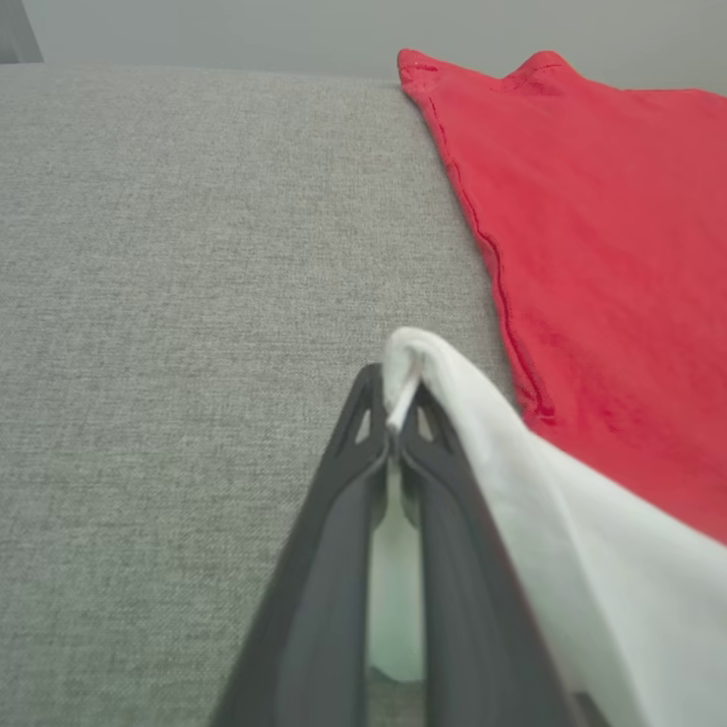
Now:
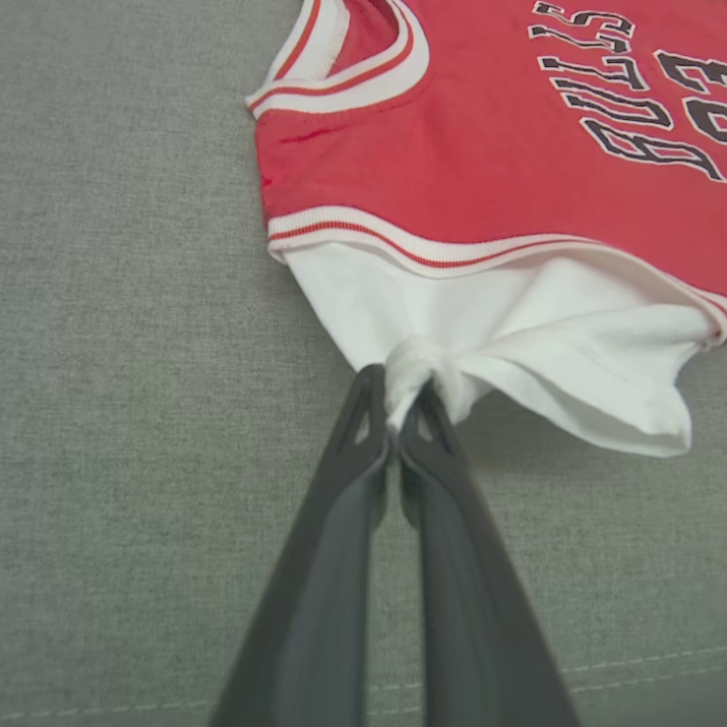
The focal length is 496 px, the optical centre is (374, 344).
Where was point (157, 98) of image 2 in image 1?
[95, 451]
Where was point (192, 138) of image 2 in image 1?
[138, 536]
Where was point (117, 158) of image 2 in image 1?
[16, 593]
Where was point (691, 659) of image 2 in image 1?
out of view
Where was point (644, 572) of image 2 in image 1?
out of view
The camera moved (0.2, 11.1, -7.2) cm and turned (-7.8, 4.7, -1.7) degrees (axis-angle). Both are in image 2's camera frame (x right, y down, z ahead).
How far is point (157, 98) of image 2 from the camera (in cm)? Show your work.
Match in image 1: (95, 451)
Lens distortion: small
Without the rotation = (95, 451) rotated by (7.8, -4.7, 1.7) degrees = (43, 376)
Disparity in y = 376 - 98 = 278 px
Pixels from centre = 376 - 344 = 32 px
Depth = (focal length * move down - pixels from centre * move ahead) / disparity = (496 * 11.1 - 32 * (-7.2)) / 278 = (5505.6 - (-230.4)) / 278 = 5736 / 278 = 20.6 cm
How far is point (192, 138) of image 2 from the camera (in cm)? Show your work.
Match in image 1: (138, 536)
Lens distortion: small
Without the rotation = (138, 536) rotated by (7.8, -4.7, 1.7) degrees = (93, 461)
Disparity in y = 461 - 138 = 323 px
Pixels from centre = 461 - 344 = 117 px
Depth = (focal length * move down - pixels from centre * move ahead) / disparity = (496 * 11.1 - 117 * (-7.2)) / 323 = (5505.6 - (-842.4)) / 323 = 6348 / 323 = 19.7 cm
